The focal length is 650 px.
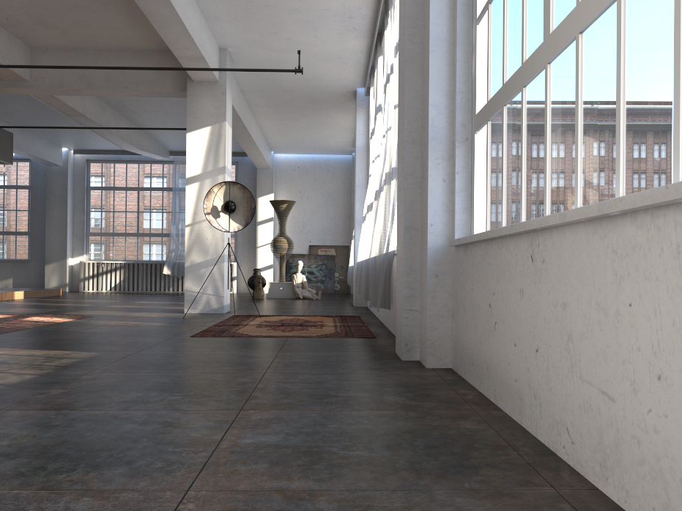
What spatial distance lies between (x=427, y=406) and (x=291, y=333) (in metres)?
3.67

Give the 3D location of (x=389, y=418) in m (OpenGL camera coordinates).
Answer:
(0.22, -0.73, -2.87)

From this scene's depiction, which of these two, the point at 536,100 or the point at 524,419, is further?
the point at 536,100

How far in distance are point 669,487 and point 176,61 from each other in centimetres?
971

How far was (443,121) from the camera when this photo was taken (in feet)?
14.5

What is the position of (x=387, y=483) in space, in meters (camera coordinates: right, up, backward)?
(0.14, -0.70, -1.99)

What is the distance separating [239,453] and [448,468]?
0.74 m

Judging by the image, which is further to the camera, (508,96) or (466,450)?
(508,96)

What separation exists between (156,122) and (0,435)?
43.1 ft

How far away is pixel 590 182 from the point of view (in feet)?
7.67

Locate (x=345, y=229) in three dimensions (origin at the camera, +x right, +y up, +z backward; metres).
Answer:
(0.13, 0.75, -18.70)

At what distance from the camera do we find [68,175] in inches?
721

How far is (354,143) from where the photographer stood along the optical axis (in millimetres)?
16952

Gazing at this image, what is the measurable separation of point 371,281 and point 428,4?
118 inches

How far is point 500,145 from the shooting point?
3611 mm

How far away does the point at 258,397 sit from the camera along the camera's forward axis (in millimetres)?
3323

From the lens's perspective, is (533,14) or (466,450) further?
(533,14)

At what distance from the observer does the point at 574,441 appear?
214 centimetres

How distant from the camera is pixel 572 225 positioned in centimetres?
219

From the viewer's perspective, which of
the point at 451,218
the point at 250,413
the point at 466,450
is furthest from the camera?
the point at 451,218

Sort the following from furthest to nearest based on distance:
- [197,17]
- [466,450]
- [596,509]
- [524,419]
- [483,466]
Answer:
[197,17]
[524,419]
[466,450]
[483,466]
[596,509]

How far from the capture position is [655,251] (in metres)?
1.62

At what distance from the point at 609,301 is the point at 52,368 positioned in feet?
11.9
